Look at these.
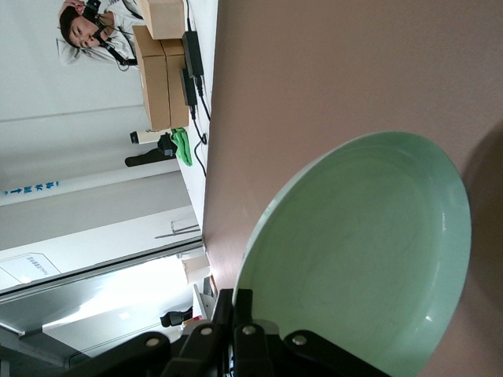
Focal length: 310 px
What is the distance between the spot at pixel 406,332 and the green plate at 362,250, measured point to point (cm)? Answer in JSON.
{"estimate_cm": 7.4}
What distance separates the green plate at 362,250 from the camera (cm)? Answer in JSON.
{"estimate_cm": 19.5}
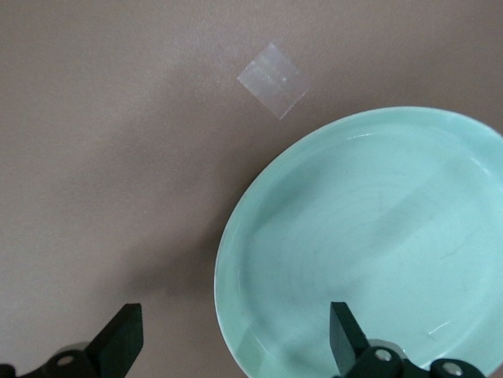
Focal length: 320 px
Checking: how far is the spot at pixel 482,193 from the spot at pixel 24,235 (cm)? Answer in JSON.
{"estimate_cm": 24.4}
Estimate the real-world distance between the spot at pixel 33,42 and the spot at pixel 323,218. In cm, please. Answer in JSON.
{"estimate_cm": 16.1}
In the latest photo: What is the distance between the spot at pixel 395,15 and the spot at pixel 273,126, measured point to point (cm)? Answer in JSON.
{"estimate_cm": 7.6}
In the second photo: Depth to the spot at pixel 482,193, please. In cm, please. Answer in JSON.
{"estimate_cm": 16.9}
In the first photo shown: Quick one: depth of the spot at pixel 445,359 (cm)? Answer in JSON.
{"estimate_cm": 25.4}
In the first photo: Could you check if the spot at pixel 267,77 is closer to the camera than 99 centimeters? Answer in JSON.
{"estimate": true}
